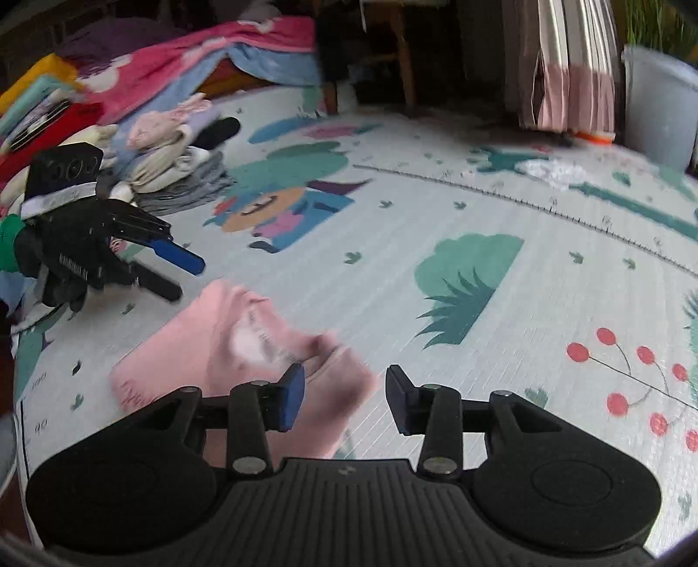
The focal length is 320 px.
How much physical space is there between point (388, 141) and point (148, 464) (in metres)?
0.85

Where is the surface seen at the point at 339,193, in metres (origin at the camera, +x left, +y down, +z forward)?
(0.010, -0.179, 0.551)

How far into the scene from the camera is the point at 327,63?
3.374 feet

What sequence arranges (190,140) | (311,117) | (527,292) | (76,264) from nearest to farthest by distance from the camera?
(76,264), (527,292), (190,140), (311,117)

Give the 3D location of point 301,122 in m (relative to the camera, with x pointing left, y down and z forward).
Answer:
(0.169, -0.670, 1.125)

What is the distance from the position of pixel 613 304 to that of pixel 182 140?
0.72 meters

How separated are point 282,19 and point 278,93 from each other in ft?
1.01

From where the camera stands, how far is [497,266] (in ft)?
1.13

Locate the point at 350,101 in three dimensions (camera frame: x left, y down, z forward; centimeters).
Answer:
(-2.4, -85.6, 125.3)

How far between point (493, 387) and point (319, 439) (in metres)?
0.14

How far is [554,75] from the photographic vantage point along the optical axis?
1.467 feet

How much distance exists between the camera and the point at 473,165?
1.920ft

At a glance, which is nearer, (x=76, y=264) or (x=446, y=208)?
(x=76, y=264)

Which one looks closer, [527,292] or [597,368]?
[597,368]

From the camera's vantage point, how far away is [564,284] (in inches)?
12.06

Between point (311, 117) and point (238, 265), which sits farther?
point (311, 117)

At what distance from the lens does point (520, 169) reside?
54.7 cm

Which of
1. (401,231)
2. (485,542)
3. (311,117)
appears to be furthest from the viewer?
(311,117)

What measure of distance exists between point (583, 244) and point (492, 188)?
0.20 meters

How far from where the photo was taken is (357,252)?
0.40 metres

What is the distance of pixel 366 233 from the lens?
1.430ft

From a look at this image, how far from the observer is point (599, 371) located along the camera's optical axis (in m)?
0.22

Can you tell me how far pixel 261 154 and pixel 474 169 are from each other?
59.9cm
